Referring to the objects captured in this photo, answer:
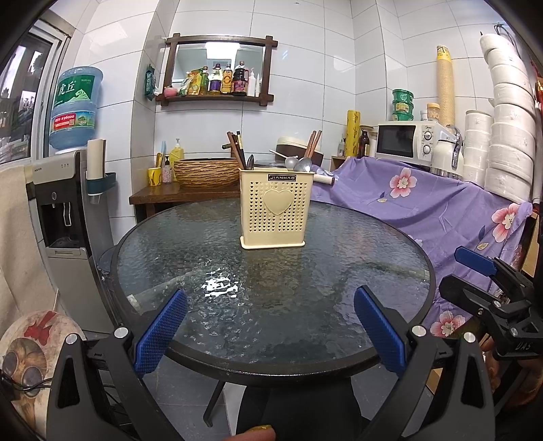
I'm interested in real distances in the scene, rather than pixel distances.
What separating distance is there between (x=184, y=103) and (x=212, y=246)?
1180 mm

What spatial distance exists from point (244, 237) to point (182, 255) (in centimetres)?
12.9

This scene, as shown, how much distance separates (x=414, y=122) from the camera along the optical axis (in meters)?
0.801

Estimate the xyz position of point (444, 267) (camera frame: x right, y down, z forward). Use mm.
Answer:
(619, 139, 547)

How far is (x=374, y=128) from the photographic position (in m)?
1.168

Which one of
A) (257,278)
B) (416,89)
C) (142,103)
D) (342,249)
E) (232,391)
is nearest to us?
(257,278)

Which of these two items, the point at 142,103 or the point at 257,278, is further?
the point at 142,103

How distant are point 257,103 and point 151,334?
1457 mm

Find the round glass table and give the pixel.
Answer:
(272,291)

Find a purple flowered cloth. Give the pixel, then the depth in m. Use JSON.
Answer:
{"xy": [441, 207], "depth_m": 0.619}

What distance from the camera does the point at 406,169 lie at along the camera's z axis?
32.88 inches

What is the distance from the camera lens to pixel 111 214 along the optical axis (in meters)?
0.861

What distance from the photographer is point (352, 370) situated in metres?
0.169

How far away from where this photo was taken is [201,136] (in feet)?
3.984

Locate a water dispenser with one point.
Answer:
(64, 217)

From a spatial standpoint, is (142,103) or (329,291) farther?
(142,103)

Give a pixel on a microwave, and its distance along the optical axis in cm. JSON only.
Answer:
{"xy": [407, 138], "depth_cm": 87.1}

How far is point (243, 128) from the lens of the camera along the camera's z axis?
126.6cm

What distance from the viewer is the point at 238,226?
54.0 cm

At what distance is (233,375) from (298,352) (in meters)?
0.072

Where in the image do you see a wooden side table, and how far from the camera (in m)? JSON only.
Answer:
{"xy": [183, 195], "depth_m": 0.886}

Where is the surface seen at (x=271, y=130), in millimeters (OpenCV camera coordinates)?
(1, -672, 1315)

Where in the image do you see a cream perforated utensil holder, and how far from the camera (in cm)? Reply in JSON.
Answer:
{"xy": [275, 208], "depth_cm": 39.4}
